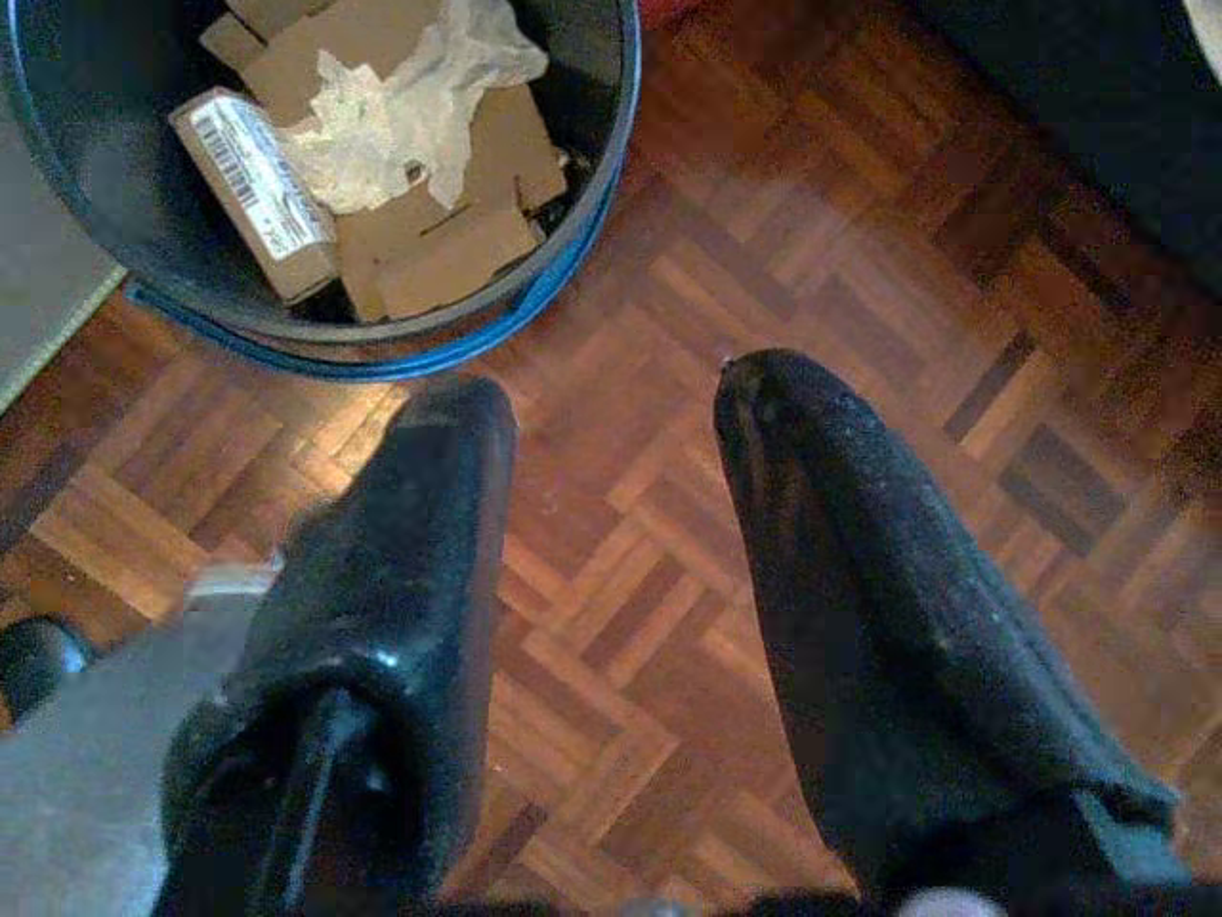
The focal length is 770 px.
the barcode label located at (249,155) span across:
3cm
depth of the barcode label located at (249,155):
44cm
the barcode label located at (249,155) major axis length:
10cm
